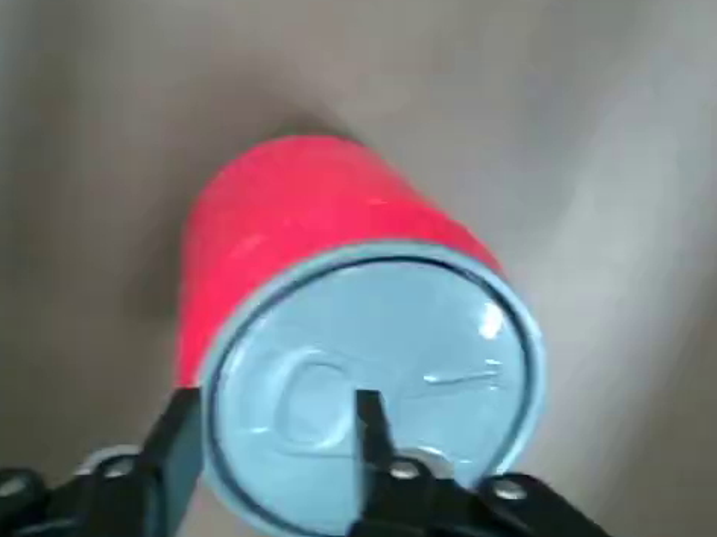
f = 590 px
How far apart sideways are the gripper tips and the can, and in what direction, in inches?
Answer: right: 0.6
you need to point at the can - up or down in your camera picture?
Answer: up
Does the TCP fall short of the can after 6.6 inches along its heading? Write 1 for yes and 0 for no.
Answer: 0
